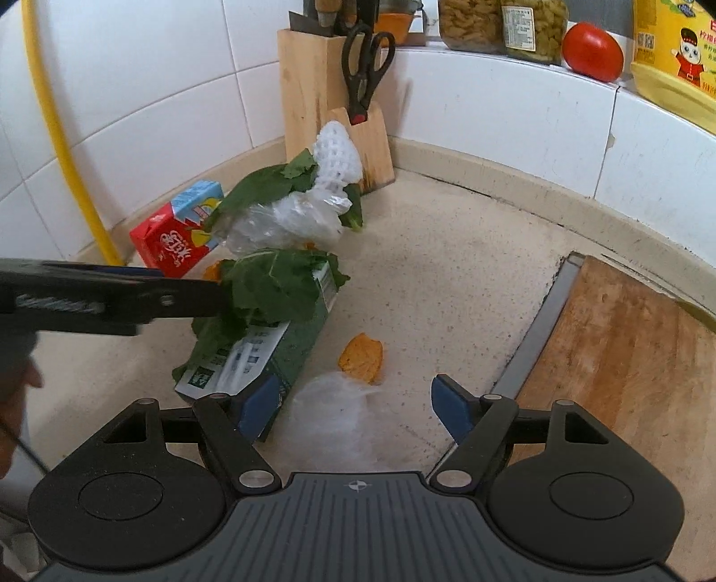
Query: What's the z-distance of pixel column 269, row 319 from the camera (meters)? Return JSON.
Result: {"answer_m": 0.19}
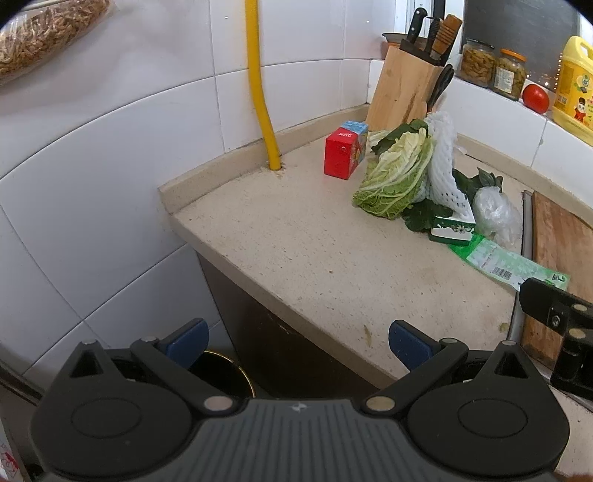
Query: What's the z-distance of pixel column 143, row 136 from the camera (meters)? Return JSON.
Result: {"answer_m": 0.28}
